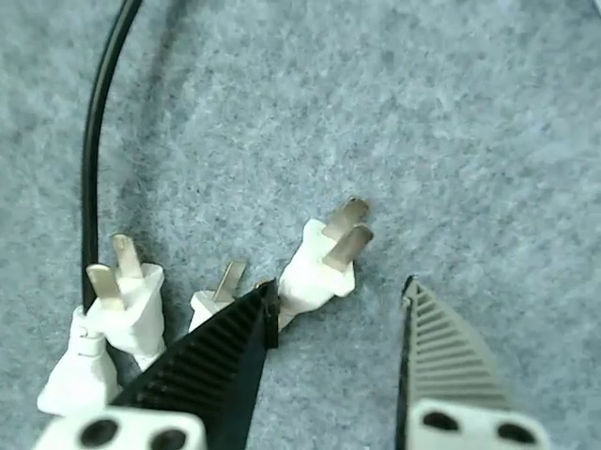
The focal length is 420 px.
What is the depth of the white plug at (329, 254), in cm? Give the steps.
Real size ≈ 3.7 cm
Endpoints: (303, 312), (357, 197)
Apparent size = √((357 − 303)² + (312 − 197)²) = 127 px
Depth = focal length × real size / apparent size = 420 × 3.7 / 127 = 12.2 cm
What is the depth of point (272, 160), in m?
0.115
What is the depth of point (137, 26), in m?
0.101
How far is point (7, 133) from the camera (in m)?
0.111
